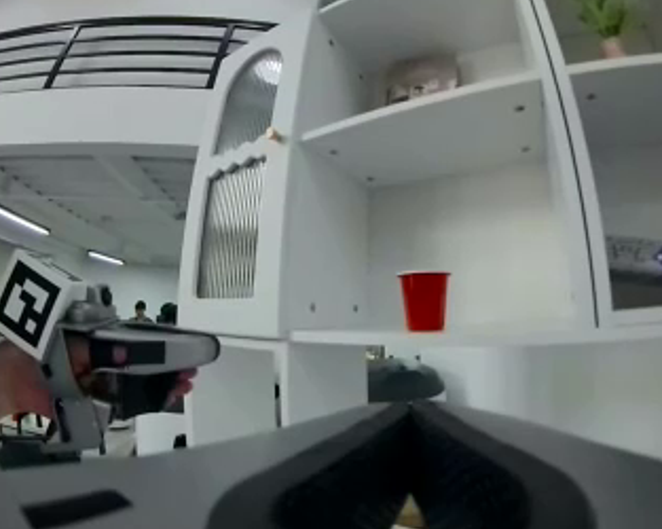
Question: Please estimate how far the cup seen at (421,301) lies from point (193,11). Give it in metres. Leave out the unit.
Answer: 3.417

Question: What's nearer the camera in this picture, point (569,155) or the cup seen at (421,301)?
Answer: point (569,155)

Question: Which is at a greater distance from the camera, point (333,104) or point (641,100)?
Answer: point (333,104)

